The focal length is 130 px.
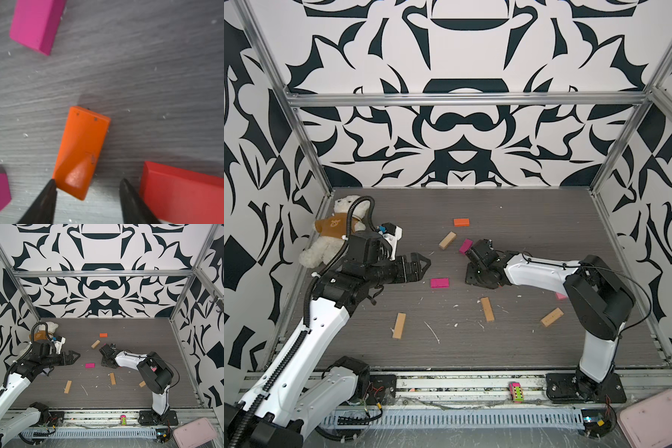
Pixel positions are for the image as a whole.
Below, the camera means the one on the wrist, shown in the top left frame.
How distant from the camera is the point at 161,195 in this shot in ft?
0.281

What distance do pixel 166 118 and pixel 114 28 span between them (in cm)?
7.0

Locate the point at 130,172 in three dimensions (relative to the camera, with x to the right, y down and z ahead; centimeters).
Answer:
(1.4, 4.3, 10.0)

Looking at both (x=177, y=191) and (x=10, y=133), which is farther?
(x=10, y=133)

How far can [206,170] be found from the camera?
9.7 cm

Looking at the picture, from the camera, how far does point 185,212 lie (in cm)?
8.6

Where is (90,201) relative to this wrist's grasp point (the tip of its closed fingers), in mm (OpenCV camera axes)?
(-3, 20, 11)

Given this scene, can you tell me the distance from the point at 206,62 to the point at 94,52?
7.3cm

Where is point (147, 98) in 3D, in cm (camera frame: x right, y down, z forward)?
(2.4, -0.9, 9.5)

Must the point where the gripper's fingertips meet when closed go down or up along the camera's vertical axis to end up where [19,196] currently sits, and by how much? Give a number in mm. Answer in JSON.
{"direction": "down", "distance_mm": 26}

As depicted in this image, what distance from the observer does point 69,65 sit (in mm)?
96

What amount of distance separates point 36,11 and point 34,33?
0.043ft

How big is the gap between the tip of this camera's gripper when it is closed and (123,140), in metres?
0.040

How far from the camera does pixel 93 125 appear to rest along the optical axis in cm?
8.2

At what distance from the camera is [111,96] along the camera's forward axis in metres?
0.096

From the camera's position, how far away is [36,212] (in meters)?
0.055

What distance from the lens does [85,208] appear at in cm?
10.6

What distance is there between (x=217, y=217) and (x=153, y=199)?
35 millimetres

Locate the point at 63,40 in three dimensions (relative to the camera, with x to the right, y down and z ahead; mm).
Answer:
(-39, -53, 95)

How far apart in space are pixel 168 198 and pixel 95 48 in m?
0.106

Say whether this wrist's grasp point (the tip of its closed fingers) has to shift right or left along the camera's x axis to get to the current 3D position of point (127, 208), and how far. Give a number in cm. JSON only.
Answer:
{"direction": "right", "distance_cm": 2.5}

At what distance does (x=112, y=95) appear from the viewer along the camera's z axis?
0.315ft

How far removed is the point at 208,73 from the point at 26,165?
157 mm
